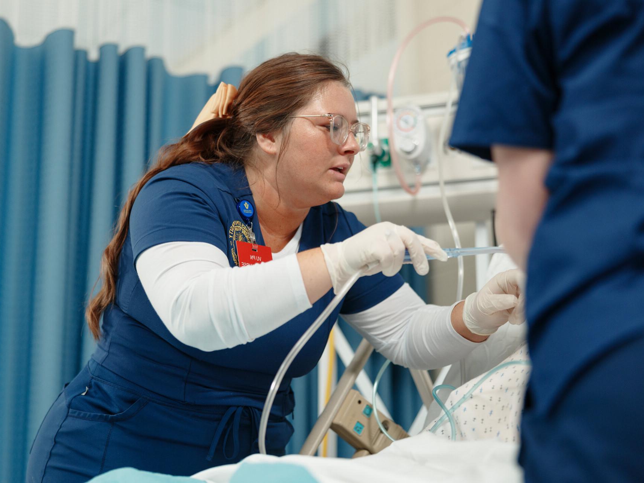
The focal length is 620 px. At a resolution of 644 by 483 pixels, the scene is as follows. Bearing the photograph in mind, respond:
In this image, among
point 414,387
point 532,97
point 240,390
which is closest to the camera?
point 532,97

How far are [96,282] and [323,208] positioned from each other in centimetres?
56

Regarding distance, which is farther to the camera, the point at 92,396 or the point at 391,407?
the point at 391,407

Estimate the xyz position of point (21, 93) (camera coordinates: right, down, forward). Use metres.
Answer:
(-0.89, -0.44, 1.83)

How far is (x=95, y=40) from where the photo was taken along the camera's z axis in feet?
6.42

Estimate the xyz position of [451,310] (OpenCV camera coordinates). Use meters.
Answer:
(0.29, 0.15, 1.36)

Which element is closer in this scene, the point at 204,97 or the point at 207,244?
the point at 207,244

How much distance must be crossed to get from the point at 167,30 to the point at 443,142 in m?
0.99

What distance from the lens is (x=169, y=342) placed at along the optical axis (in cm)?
120

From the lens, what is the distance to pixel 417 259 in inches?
41.0

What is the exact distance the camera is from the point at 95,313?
4.38 feet

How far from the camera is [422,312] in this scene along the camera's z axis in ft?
4.83

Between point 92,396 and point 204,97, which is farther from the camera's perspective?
point 204,97

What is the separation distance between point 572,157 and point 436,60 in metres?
2.24

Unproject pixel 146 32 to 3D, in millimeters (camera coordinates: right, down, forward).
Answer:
(-573, -684, 2016)

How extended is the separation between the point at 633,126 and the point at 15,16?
1.93 meters

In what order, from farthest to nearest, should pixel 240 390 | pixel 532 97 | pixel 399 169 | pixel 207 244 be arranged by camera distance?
pixel 399 169 → pixel 240 390 → pixel 207 244 → pixel 532 97

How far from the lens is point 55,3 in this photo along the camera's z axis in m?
1.90

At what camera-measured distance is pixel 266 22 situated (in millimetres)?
2199

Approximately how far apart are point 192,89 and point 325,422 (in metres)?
1.25

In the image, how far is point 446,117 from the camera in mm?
1905

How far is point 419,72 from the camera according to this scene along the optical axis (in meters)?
2.64

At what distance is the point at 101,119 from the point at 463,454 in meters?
1.55
